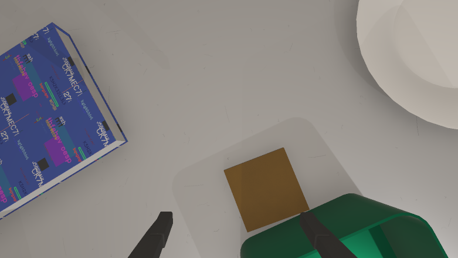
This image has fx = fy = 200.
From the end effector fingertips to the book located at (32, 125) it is 24.5 cm.
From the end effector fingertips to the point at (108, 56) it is 24.3 cm.
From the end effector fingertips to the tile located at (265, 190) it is 10.6 cm.
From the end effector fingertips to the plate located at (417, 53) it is 26.5 cm.
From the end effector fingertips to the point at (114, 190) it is 17.6 cm.
